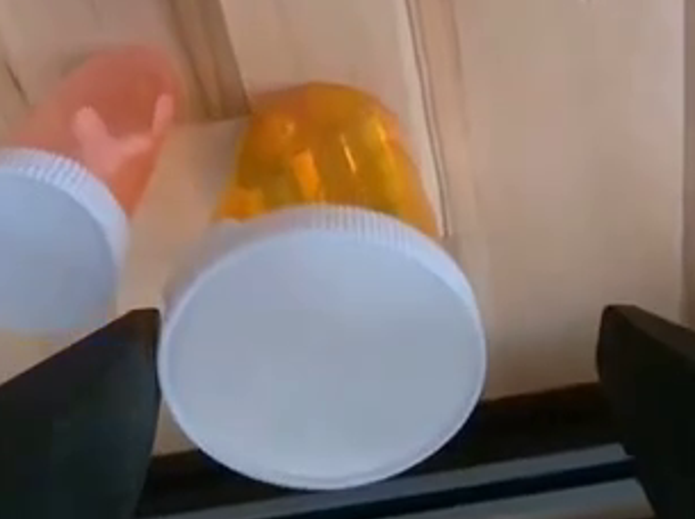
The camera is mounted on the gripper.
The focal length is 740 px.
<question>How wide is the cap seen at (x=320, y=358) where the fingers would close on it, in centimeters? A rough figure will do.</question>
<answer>4 centimeters</answer>
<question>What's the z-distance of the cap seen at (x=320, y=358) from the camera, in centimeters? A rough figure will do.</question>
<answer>9 centimeters</answer>
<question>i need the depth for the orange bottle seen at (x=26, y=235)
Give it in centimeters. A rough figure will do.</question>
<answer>10 centimeters</answer>
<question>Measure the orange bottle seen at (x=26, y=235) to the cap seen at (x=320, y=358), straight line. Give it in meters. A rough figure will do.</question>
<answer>0.04 meters</answer>
